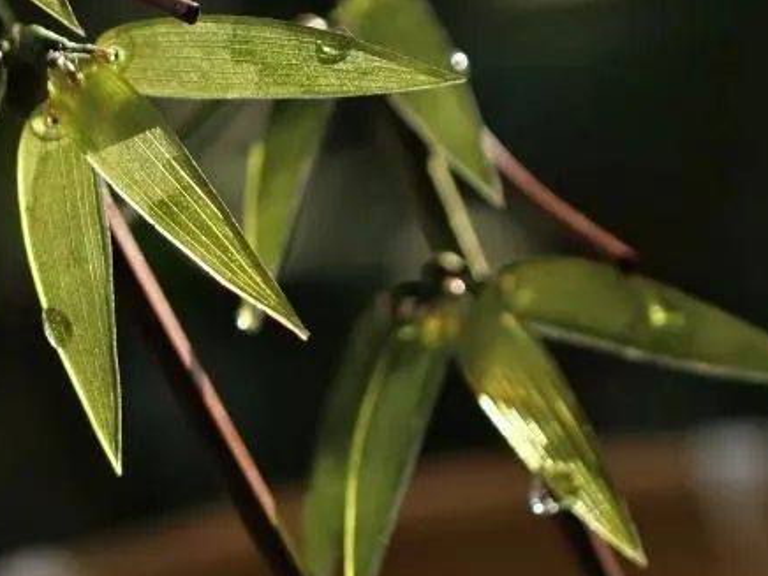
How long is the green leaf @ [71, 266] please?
3.0 cm.
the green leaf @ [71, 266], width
0.6 cm.
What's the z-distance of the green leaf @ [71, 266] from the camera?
23.1 cm.
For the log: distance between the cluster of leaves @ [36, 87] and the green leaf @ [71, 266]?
1.6 cm.
